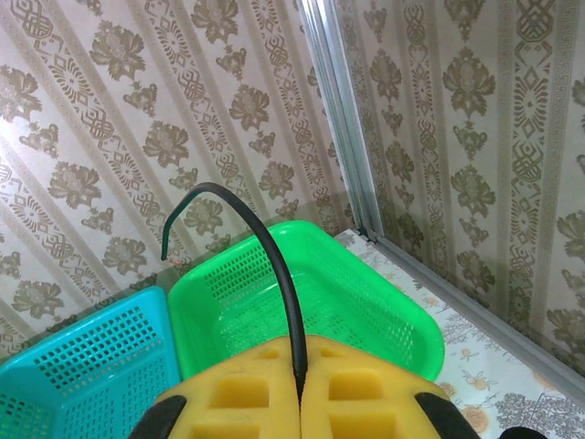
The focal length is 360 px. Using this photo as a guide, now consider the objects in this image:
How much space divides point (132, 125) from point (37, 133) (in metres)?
0.12

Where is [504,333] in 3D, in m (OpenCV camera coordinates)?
(0.276, 0.150, 0.466)

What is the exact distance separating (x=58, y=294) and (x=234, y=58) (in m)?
0.46

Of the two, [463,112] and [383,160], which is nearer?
[463,112]

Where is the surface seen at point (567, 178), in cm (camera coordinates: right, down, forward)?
(24.9, -3.7, 32.4)

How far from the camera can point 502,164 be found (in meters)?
0.38

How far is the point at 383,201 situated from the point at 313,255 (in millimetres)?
180

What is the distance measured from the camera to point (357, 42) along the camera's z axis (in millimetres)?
510

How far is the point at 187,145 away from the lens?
552 millimetres

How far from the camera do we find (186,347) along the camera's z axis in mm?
458

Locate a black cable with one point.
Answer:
(275, 257)

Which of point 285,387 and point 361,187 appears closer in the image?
point 285,387

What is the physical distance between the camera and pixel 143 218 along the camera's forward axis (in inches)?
22.33

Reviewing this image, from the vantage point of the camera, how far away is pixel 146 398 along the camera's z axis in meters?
0.52

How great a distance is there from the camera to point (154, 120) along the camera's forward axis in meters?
0.52

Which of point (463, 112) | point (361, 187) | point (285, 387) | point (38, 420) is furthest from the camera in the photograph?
point (361, 187)

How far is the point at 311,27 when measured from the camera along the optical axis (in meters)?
0.54

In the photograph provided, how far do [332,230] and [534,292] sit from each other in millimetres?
378
